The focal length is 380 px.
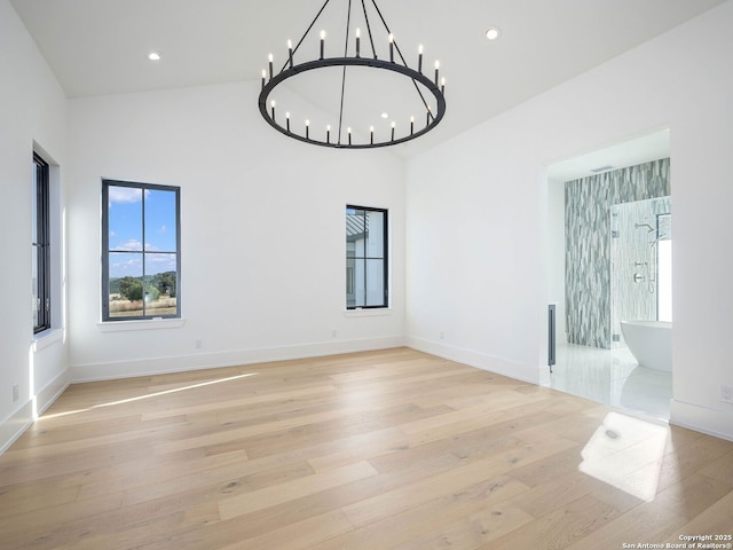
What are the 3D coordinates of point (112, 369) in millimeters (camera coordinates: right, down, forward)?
(-2839, 1058, 4258)

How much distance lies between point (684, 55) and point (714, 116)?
548 millimetres

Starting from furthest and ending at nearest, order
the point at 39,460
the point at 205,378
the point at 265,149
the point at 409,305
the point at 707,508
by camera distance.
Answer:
the point at 409,305
the point at 265,149
the point at 205,378
the point at 39,460
the point at 707,508

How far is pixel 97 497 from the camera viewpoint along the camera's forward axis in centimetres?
200

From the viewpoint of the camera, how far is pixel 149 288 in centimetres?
454

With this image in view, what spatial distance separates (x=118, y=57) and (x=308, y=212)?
8.56 ft

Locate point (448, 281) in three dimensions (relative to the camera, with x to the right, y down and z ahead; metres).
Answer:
(1.13, 0.09, 5.27)

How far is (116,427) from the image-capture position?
115 inches

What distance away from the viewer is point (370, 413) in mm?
3195

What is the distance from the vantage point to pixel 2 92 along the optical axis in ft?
8.60

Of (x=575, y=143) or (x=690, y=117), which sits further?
(x=575, y=143)

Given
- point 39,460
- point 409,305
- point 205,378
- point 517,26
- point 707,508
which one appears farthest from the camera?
point 409,305

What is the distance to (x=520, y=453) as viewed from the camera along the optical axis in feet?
8.11

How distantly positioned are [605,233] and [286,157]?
506 cm

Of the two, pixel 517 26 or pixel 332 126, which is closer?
pixel 517 26

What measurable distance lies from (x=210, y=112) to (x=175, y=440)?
151 inches

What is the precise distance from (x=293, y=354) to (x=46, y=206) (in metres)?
3.16

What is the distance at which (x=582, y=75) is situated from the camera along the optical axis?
11.8ft

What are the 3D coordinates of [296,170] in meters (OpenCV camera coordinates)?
(-0.98, -1.45, 5.28)

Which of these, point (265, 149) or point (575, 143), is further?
point (265, 149)

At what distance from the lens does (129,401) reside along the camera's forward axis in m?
3.51

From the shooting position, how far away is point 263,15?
343cm

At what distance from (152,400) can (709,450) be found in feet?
14.3
